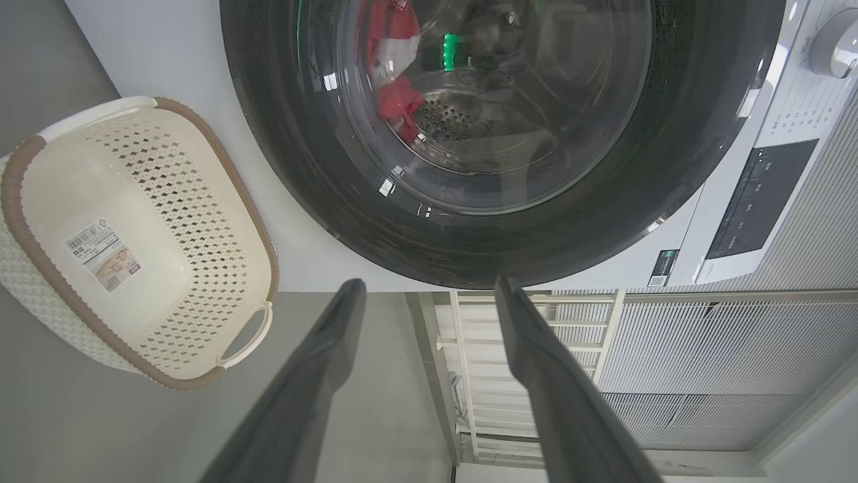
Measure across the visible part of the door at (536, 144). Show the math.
Physical size ≈ 47.3 cm
Edge pixels: (259, 144), (729, 144)
Size in the image = 729 - 259 = 470 px
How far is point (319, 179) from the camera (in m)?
0.381
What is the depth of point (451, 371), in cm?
229.5
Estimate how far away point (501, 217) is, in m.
0.411
